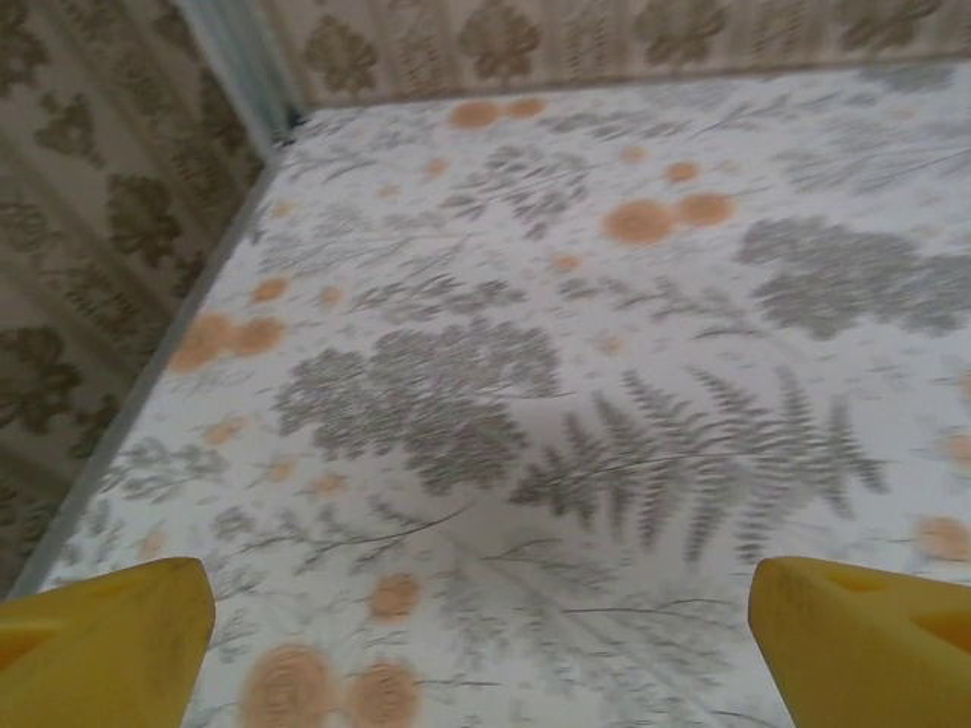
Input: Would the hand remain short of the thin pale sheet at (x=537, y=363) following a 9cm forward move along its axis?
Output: yep
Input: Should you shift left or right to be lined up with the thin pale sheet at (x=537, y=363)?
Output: right
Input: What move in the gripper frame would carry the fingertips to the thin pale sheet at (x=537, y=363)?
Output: right by 2.2cm, then down by 6.3cm, then forward by 21.2cm
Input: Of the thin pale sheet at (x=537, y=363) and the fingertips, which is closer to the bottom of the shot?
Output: the fingertips
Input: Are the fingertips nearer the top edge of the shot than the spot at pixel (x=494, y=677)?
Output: yep
